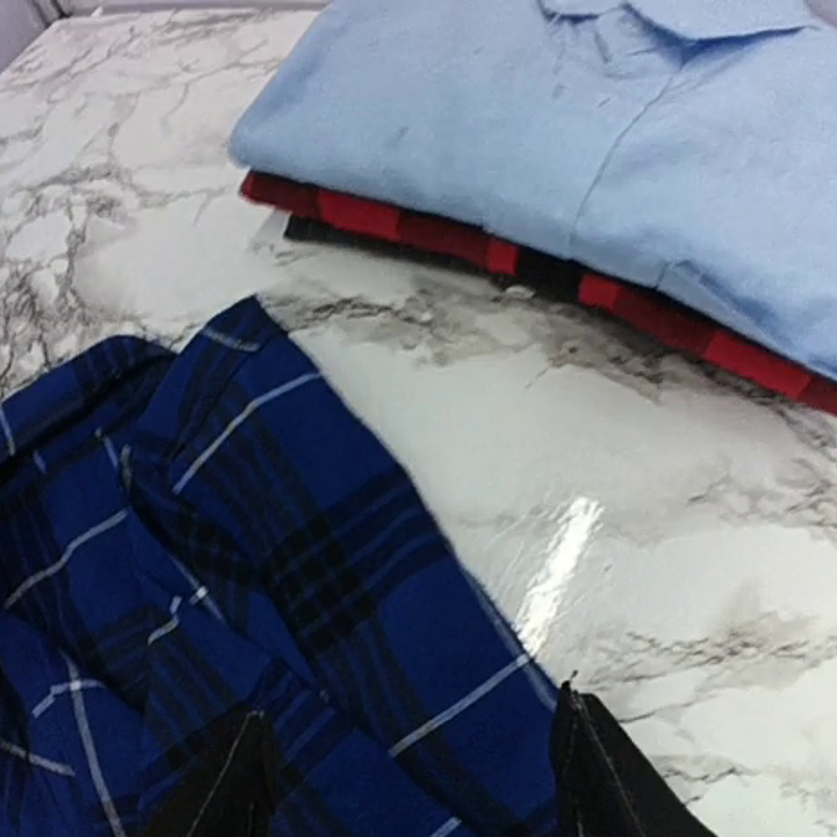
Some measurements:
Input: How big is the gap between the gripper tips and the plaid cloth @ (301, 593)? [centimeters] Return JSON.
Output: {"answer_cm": 11.2}
